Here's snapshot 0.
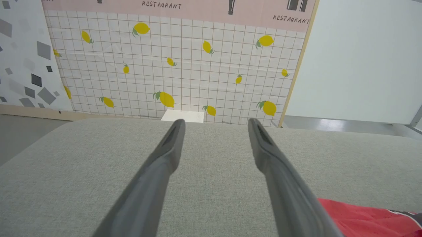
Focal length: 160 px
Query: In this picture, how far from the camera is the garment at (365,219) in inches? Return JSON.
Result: {"result_in": 8.0}
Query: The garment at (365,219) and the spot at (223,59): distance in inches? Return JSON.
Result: {"result_in": 29.7}
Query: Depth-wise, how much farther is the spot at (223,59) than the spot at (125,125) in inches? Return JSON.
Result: {"result_in": 16.7}
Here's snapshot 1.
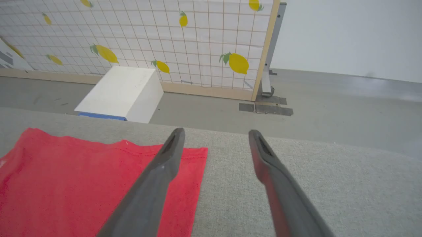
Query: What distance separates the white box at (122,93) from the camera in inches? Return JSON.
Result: {"result_in": 25.7}
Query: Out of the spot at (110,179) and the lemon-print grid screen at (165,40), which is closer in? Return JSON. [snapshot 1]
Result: {"result": "spot at (110,179)"}
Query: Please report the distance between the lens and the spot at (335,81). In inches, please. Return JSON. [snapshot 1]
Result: {"result_in": 32.7}
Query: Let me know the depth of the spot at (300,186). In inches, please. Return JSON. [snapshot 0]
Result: {"result_in": 2.5}
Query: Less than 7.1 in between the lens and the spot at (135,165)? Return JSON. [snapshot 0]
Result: {"result": false}
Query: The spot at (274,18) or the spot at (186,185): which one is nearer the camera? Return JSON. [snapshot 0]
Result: {"result": "spot at (186,185)"}
